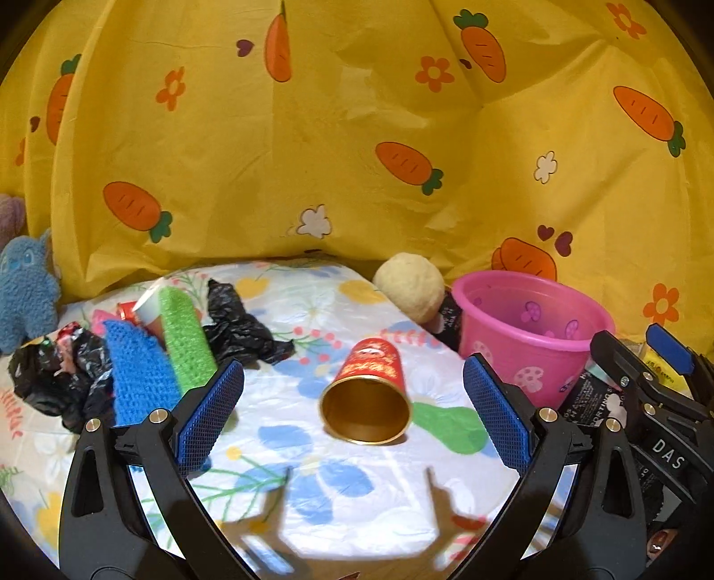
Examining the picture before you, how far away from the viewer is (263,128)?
33.4 centimetres

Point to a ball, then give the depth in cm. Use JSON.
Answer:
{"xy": [411, 292], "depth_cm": 47.5}

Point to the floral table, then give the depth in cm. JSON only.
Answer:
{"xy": [357, 500], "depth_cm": 15.1}

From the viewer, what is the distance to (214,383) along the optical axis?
0.277ft

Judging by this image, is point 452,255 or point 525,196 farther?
point 452,255

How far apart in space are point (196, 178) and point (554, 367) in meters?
0.559

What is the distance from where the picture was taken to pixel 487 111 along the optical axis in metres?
0.481

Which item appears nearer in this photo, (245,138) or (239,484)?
(239,484)

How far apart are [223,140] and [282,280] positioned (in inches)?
9.81

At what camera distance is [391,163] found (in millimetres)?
532

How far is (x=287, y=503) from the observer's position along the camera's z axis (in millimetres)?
143

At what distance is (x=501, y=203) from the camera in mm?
513

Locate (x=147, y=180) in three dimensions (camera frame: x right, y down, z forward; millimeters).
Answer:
(-376, -191, 362)

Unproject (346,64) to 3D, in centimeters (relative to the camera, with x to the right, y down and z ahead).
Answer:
(-1.4, -44.9, 41.9)

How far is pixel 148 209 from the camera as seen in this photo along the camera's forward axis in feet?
1.273

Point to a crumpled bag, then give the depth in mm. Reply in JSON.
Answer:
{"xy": [243, 328], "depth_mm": 275}

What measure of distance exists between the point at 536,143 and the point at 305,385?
59.1 cm

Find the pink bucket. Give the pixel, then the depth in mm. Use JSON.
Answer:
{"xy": [531, 339], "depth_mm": 210}

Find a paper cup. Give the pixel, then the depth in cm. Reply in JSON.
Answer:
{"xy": [367, 395], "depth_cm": 23.8}

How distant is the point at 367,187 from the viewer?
0.535m

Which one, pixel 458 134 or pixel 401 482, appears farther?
pixel 458 134

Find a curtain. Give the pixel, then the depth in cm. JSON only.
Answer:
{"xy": [357, 134], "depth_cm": 49.1}

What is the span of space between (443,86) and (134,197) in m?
0.654
